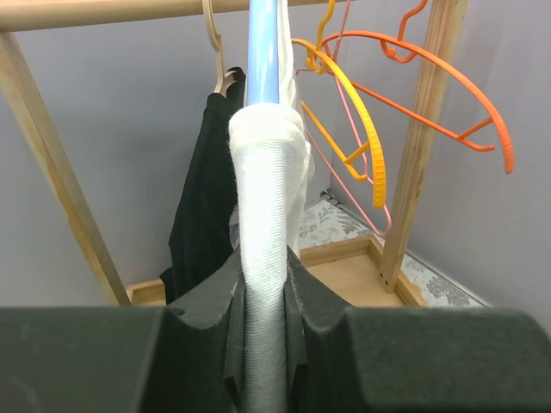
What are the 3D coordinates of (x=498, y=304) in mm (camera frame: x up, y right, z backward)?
(-207, 504, -730)

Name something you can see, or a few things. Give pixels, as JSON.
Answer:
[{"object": "hanger", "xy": [263, 52]}]

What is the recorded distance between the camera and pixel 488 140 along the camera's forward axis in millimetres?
600

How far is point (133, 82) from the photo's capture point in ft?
1.655

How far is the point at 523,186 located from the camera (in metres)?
0.587

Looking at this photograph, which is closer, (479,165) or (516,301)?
(479,165)

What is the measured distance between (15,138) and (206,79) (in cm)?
29.6

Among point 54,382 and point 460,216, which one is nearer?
point 54,382

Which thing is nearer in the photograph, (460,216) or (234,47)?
(234,47)

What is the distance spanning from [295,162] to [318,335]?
0.284 ft

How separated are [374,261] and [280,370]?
737mm

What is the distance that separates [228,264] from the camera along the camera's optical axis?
0.114m

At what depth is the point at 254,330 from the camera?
0.336 feet

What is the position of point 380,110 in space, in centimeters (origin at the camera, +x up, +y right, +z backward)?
(22.6, 25.4, -76.7)

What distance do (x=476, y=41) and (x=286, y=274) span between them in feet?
2.065

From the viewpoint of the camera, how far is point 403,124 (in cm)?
73.2

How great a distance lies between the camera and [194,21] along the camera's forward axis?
51.5cm

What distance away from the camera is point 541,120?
52.4cm
